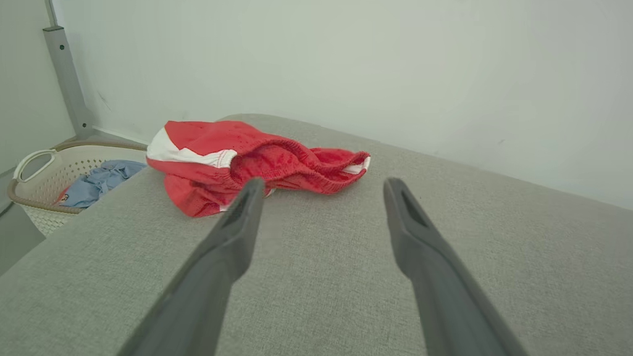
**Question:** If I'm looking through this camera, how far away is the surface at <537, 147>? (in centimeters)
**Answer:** 59.4cm

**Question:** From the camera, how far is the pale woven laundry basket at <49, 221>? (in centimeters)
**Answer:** 59.2cm

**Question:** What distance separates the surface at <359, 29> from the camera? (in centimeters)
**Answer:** 56.4cm

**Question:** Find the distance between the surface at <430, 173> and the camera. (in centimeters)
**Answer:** 42.7cm

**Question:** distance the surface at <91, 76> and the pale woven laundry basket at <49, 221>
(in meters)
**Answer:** 0.424m

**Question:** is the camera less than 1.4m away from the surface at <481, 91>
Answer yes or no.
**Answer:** Yes

